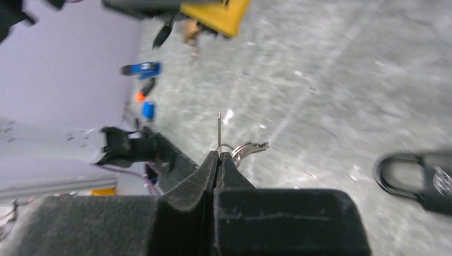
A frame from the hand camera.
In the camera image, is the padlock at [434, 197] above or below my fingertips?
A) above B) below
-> B
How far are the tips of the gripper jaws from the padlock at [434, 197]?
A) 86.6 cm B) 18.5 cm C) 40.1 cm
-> B
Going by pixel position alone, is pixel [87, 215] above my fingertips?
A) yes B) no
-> B
